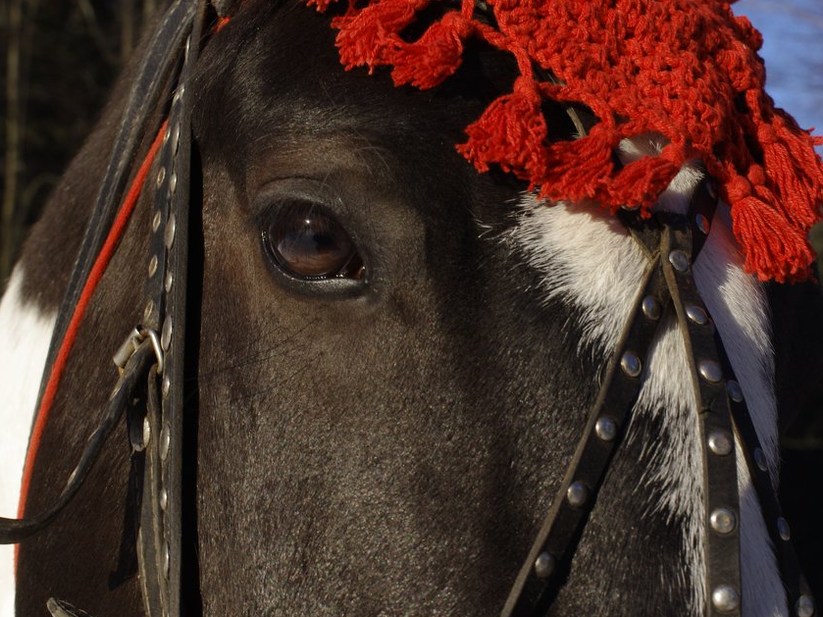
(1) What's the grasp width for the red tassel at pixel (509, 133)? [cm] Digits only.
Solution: 3.0
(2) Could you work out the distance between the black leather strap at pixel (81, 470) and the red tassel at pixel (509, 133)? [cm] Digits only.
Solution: 23.1
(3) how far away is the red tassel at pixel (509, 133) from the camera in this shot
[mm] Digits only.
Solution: 644
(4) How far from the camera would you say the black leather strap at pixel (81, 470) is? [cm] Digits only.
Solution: 68.6
